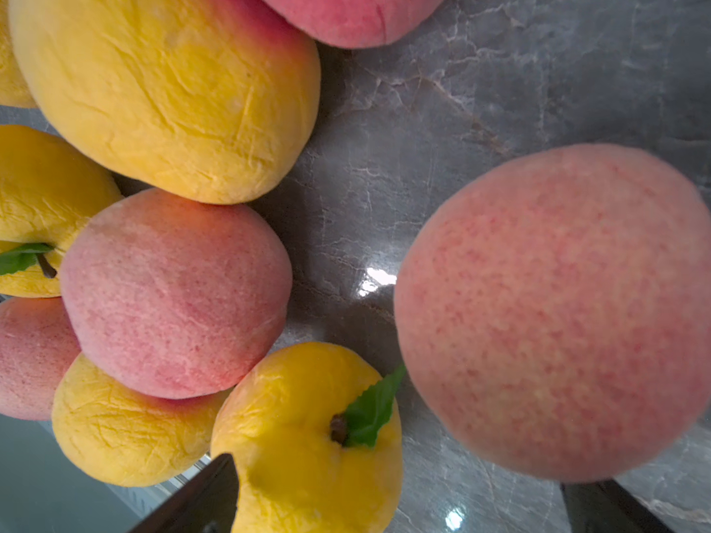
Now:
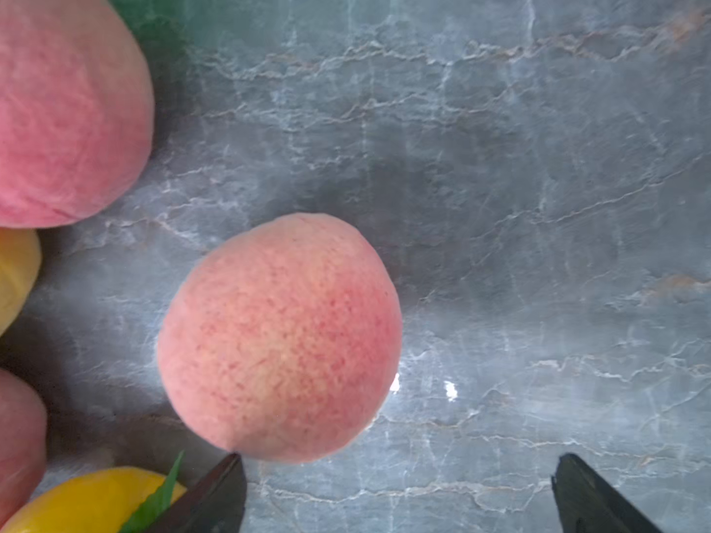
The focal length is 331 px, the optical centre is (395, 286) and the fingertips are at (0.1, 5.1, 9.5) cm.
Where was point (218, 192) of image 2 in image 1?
[517, 40]
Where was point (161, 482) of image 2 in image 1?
[379, 378]
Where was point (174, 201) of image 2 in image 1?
[457, 54]
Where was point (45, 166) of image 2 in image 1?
out of view
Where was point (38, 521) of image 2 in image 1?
[288, 372]
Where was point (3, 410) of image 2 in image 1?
[270, 258]
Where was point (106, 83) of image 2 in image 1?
out of view
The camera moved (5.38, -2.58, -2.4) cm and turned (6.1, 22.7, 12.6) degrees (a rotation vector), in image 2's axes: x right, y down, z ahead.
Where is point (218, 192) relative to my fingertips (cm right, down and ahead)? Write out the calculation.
Match in image 1: (517, 40)
Lens distortion: small
With the camera's turn undone = (517, 40) rotated by (-6.1, -22.7, -12.6) degrees = (332, 93)
Disparity in x = 332 - 218 = 114 px
Pixels from centre = 332 - 395 = -63 px
Depth = (focal length * move right - pixels from centre * move ahead) / disparity = (331 * 5.38 - (-63) * (-2.4)) / 114 = (1780.78 - 151.2) / 114 = 1629.58 / 114 = 14.3 cm
Right of the camera ≈ -7.7 cm
Down from the camera ≈ -3.8 cm
Offset = (right, down, depth) - fingertips = (-7.7, -3.8, 14.3) - (0.1, 5.1, 9.5) = (-7.8, -8.9, 4.8) cm
Between the fingers? no
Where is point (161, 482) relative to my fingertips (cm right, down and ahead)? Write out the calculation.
Match in image 1: (379, 378)
Lens distortion: small
With the camera's turn undone = (379, 378) rotated by (-6.1, -22.7, -12.6) degrees = (264, 445)
Disparity in x = 264 - 161 = 103 px
Pixels from centre = 264 - 395 = -131 px
Depth = (focal length * move right - pixels from centre * move ahead) / disparity = (331 * 5.38 - (-131) * (-2.4)) / 103 = (1780.78 - 314.4) / 103 = 1466.38 / 103 = 14.2 cm
Right of the camera ≈ -10.1 cm
Down from the camera ≈ 7.8 cm
Offset = (right, down, depth) - fingertips = (-10.1, 7.8, 14.2) - (0.1, 5.1, 9.5) = (-10.2, 2.7, 4.7) cm
Between the fingers? no
